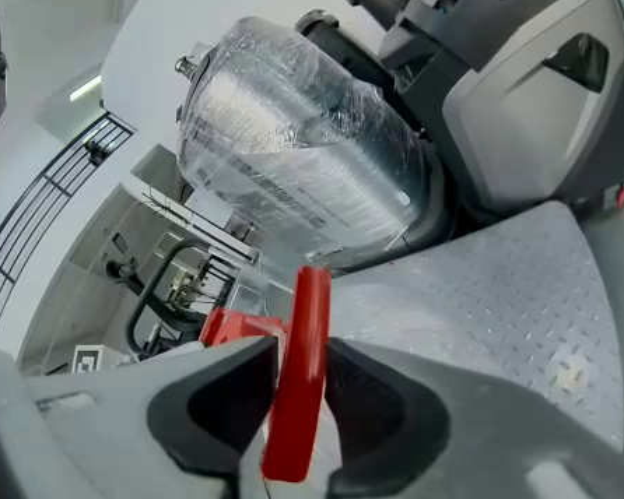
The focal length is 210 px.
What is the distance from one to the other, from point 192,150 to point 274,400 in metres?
0.716

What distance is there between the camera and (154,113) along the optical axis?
7.361 ft

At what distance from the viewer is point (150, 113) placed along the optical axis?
2259 millimetres

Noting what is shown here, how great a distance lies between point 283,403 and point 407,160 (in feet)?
2.247

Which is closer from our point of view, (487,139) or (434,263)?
(487,139)

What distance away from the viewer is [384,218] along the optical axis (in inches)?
26.75

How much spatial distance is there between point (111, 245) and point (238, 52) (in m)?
4.353

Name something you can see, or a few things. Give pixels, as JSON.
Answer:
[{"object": "grey machine", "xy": [522, 69]}, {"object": "red bar", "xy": [305, 322]}]

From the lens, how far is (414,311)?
0.613 m

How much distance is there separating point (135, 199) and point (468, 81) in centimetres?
466.7

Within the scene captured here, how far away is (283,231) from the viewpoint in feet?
2.634

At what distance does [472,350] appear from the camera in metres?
0.427

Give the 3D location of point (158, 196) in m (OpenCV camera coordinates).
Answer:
(-2.067, -0.706, 2.430)

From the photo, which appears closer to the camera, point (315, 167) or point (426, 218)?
point (315, 167)

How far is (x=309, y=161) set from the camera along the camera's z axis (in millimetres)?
554

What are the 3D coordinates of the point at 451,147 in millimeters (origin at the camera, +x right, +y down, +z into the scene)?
(328, -235, 421)

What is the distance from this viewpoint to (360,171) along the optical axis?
575 mm

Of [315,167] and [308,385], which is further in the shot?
[315,167]
